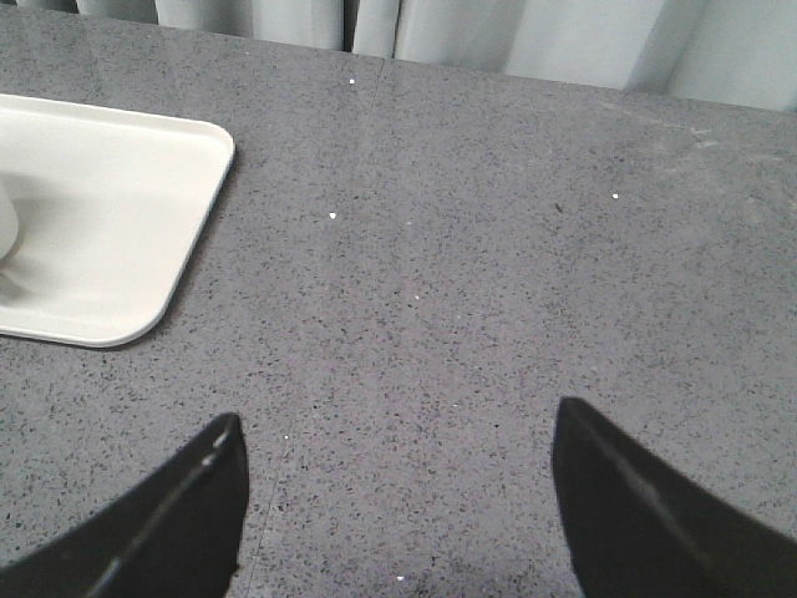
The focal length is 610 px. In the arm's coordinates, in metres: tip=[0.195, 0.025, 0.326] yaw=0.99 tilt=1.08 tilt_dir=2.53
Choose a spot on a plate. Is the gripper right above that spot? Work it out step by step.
Plate: at (112, 211)
Going straight down, the gripper lands: below the picture
Error right in the picture: about -0.200 m
Error up in the picture: about 0.285 m
Picture right, in the arm's axes = (cos(yaw), sin(yaw)) = (cos(0.99), sin(0.99)) = (0.549, 0.836)
Picture up, in the arm's axes = (-sin(yaw), cos(yaw)) = (-0.836, 0.549)
Move = error right * picture right + error up * picture up = -0.200 * (0.549, 0.836) + 0.285 * (-0.836, 0.549) = (-0.348, -0.011) m
Target = tip + move = (0.195, 0.025) + (-0.348, -0.011) = (-0.153, 0.014) m
Length of the move = sqrt((-0.348)^2 + (-0.011)^2) = 0.348 m
Lined up (within 0.02 m)? 0.348 >= 0.02, so no
